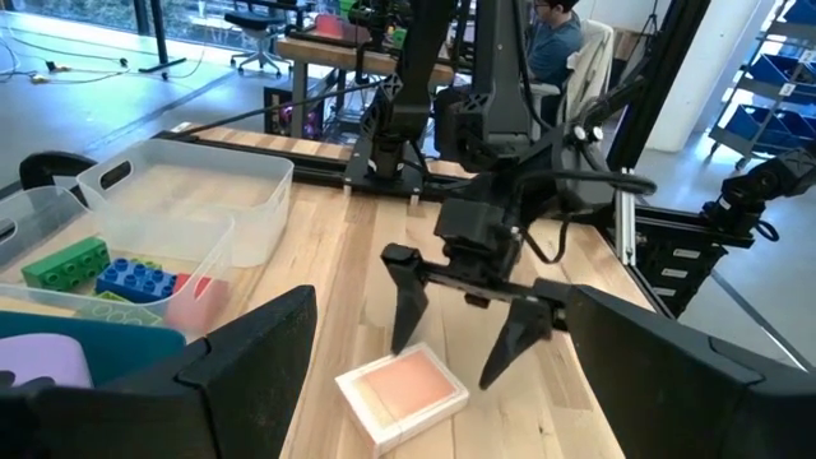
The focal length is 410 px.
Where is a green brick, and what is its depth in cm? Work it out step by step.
Location: (69, 267)
Edges: (60, 251), (76, 286)
Apparent size = sqrt((76 - 60)**2 + (286 - 251)**2) = 38 px
Actual size ~ 3.5 cm
Depth = focal length * actual size / apparent size = 410 * 3.5 / 38 = 37.8 cm
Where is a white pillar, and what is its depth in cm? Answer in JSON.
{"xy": [676, 119], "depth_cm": 378.7}
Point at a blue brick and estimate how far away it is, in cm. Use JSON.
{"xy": [143, 284], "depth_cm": 37.1}
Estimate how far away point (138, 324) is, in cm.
29.3
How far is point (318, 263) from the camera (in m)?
0.491
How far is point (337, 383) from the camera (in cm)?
33.3
